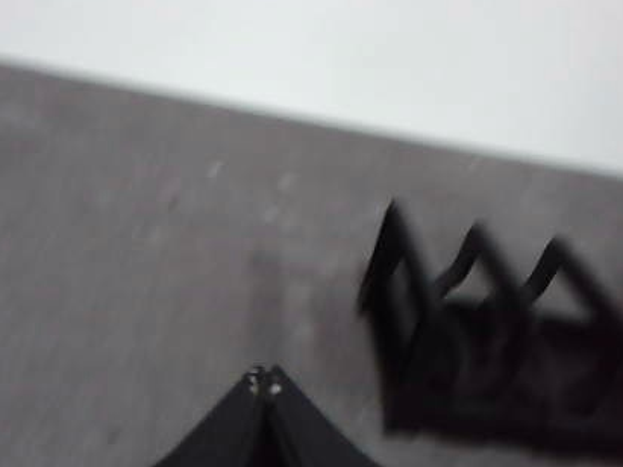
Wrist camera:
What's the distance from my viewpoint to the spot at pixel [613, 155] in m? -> about 0.827 m
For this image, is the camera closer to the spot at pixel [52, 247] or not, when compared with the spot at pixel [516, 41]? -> yes
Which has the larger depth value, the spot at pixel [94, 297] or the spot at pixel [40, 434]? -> the spot at pixel [94, 297]
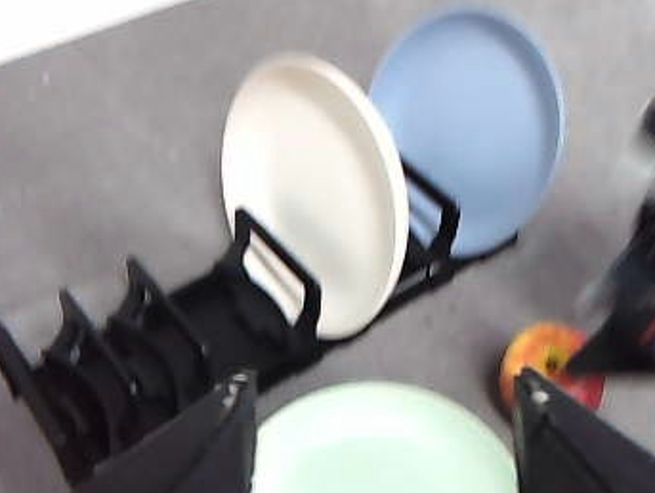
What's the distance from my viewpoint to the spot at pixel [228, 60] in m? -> about 0.911 m
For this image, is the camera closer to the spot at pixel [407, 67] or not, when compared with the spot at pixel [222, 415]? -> no
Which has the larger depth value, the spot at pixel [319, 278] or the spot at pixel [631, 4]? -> the spot at pixel [631, 4]
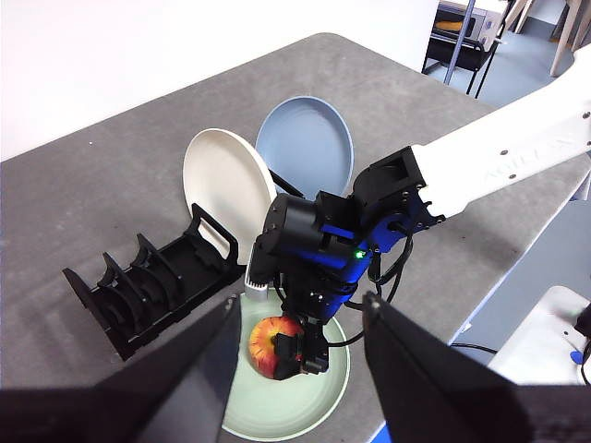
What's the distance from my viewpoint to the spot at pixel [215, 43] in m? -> about 0.960 m
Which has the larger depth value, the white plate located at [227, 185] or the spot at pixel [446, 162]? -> the white plate located at [227, 185]
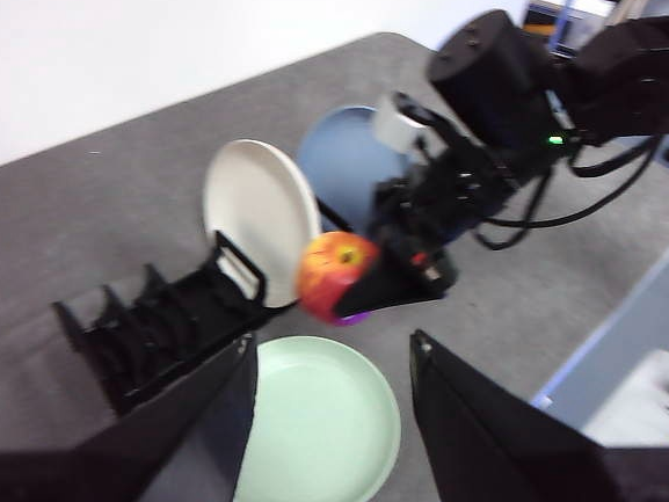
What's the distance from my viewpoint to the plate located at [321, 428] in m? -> about 0.546 m
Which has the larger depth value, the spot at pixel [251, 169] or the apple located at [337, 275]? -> the spot at pixel [251, 169]
